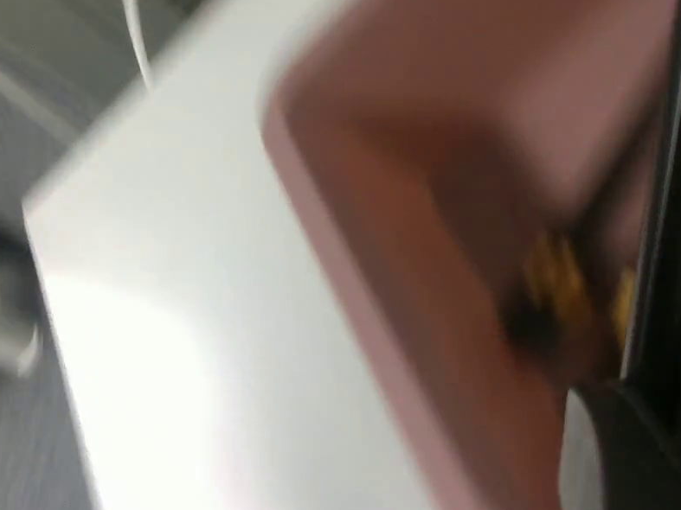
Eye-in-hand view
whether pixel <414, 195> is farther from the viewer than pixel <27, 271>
no
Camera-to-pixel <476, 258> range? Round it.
37 cm
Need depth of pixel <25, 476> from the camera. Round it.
178 cm
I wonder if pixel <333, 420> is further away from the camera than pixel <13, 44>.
no
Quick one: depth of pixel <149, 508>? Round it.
43 cm
